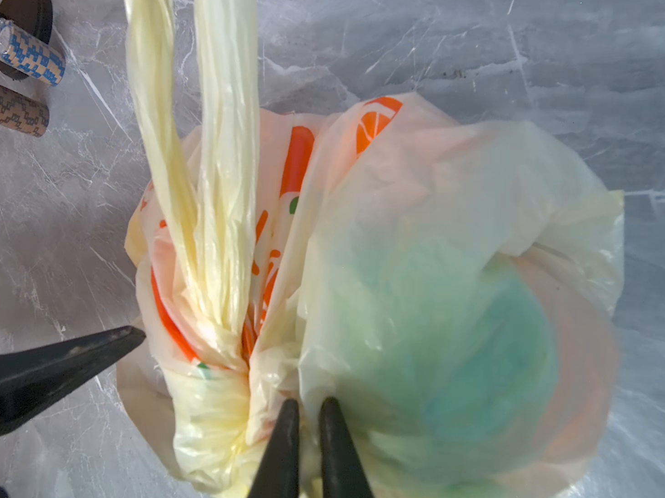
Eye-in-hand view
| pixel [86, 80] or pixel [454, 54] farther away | pixel [86, 80] |
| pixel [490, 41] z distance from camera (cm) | 19.0 |
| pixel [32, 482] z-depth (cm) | 31.9 |
